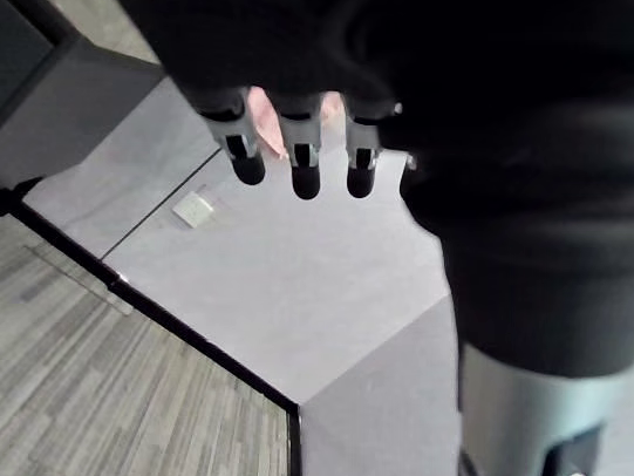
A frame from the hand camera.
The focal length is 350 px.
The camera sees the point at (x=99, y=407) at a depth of 79.5 cm.
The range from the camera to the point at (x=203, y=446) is 93.7 cm.
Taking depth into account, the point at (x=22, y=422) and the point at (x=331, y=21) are 88.1 cm apart.
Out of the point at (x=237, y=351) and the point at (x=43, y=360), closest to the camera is the point at (x=43, y=360).
